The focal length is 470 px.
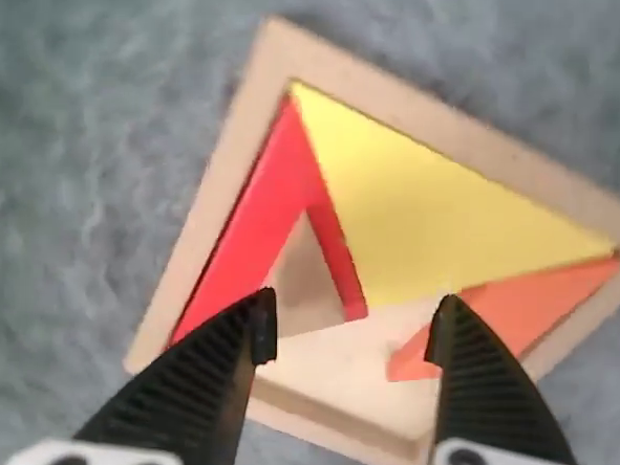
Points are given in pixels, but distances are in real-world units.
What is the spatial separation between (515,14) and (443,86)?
2.2cm

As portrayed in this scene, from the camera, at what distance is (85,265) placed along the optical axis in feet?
0.481

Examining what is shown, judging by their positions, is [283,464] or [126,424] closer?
[126,424]

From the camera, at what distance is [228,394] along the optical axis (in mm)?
92

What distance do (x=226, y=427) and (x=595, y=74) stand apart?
0.378 ft

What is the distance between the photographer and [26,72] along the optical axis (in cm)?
11.8

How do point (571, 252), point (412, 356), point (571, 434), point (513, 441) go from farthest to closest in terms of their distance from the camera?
1. point (571, 434)
2. point (412, 356)
3. point (571, 252)
4. point (513, 441)

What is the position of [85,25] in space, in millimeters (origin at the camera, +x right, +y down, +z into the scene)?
(-53, -49, 112)

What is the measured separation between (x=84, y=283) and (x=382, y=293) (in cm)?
9.3

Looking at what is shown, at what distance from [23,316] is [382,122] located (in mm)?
133

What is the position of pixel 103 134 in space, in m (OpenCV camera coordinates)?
(-0.055, -0.026, 0.126)

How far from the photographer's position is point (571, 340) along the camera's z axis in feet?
0.471

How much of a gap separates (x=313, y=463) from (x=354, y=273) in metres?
0.101

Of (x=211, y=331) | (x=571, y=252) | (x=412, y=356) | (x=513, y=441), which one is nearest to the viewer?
(x=513, y=441)

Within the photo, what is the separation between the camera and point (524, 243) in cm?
12.7

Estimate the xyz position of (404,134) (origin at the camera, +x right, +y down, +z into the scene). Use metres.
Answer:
(0.023, -0.024, 0.114)

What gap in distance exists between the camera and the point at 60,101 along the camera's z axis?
12.1 cm

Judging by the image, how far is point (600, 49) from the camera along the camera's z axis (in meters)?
0.111

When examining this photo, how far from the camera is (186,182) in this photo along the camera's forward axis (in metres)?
0.132

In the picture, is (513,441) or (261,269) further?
(261,269)

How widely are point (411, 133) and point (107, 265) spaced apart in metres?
0.099

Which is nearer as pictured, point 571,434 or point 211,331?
point 211,331

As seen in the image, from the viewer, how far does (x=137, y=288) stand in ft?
0.495
